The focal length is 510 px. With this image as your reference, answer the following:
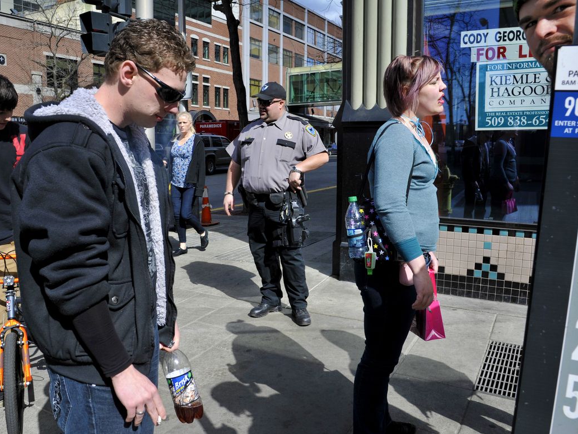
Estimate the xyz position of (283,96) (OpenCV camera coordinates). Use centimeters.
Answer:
(-5, -111, 472)

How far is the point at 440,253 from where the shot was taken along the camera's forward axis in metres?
5.24

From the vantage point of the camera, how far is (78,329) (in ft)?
4.70

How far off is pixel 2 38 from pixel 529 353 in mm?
39273

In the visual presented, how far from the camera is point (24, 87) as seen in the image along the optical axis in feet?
110

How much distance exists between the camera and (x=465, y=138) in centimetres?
528

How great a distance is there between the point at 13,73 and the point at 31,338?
37738 mm

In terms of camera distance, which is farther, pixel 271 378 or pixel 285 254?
pixel 285 254

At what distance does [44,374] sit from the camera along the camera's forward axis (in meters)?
3.75

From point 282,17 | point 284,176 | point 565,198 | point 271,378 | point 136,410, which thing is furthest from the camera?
point 282,17

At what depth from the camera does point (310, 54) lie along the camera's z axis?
64614mm

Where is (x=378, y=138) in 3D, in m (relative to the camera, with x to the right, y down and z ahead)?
(0.40, -0.35, 2.32)

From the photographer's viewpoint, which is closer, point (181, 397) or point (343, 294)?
point (181, 397)

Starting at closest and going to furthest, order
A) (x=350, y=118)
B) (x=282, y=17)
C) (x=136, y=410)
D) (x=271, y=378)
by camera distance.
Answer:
1. (x=136, y=410)
2. (x=271, y=378)
3. (x=350, y=118)
4. (x=282, y=17)

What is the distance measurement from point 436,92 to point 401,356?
2224 mm

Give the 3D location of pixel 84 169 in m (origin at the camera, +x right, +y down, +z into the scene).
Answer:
(-0.56, -0.13, 1.40)

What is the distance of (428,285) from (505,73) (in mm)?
3554

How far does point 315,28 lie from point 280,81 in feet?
35.7

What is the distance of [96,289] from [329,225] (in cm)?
854

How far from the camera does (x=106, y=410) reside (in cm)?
157

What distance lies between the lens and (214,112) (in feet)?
155

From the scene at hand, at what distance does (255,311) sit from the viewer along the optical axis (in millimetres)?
4830

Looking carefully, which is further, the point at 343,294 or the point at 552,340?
the point at 343,294
